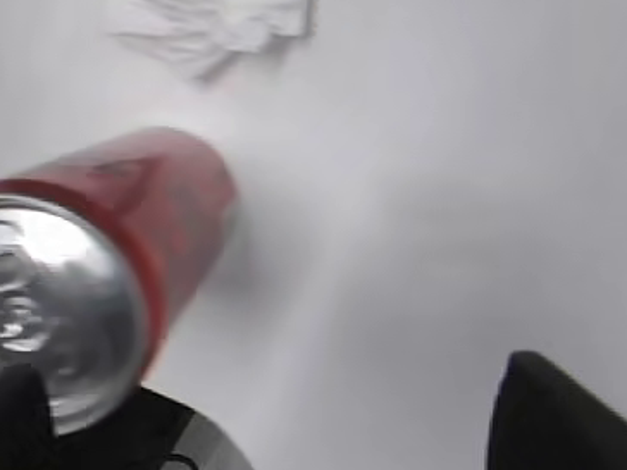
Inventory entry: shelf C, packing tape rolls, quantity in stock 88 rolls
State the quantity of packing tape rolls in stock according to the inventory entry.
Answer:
88 rolls
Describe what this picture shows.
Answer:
A red drink can with a silver top lies on a white surface near a crumpled white piece of paper or tissue, with dark gripper parts at the bottom of the view.
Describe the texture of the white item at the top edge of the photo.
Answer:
crumpled and creased
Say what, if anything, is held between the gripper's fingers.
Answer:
nothing clearly held
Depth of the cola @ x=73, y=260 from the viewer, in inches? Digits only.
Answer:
6.8
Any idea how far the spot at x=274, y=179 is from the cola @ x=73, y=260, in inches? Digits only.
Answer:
5.6
